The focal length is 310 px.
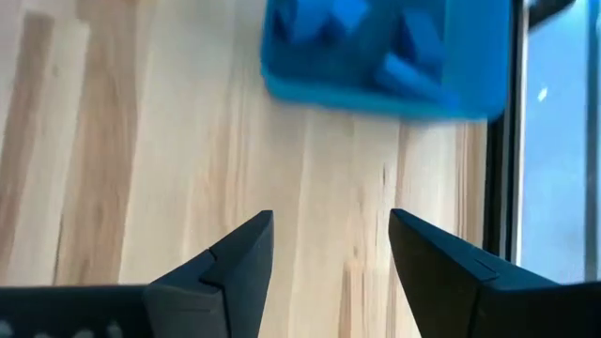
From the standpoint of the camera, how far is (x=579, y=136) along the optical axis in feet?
4.493

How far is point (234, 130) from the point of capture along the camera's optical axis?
0.833 ft

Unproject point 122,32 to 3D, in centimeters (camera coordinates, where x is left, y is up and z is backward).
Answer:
(14.6, 10.9, -24.0)

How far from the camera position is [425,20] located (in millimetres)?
294

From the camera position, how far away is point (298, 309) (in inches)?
10.10

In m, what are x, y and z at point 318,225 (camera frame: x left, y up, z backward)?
(-0.011, -0.048, -0.264)

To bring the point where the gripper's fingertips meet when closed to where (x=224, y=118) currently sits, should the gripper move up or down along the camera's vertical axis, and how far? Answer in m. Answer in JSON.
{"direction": "up", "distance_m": 0.061}

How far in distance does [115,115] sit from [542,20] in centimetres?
42.3

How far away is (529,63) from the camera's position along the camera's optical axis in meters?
0.323

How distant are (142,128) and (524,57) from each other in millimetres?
370

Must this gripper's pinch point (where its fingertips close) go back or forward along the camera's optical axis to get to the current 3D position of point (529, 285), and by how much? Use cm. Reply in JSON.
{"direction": "back", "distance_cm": 5.2}

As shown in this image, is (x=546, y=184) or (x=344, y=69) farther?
(x=546, y=184)

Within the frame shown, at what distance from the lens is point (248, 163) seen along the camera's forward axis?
0.255 meters

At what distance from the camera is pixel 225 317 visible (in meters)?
0.060

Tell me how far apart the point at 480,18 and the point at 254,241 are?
288 millimetres

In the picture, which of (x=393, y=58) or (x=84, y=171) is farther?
(x=393, y=58)

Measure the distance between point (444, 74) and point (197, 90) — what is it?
0.226 meters

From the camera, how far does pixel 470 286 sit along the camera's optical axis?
0.206ft

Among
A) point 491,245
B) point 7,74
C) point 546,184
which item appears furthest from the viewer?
point 546,184

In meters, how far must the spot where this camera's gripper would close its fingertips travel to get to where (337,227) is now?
0.162

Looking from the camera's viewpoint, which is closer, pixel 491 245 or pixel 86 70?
pixel 86 70

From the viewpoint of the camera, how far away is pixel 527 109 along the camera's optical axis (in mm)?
316

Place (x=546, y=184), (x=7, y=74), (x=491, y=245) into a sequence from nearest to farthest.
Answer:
(x=7, y=74), (x=491, y=245), (x=546, y=184)

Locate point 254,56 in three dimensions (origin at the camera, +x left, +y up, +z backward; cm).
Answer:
(4.4, 9.7, -26.1)

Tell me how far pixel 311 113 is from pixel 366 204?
0.311 ft

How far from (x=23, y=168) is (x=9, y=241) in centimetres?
5.3

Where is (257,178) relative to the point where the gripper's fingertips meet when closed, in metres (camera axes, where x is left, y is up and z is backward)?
(0.051, 0.011, -0.146)
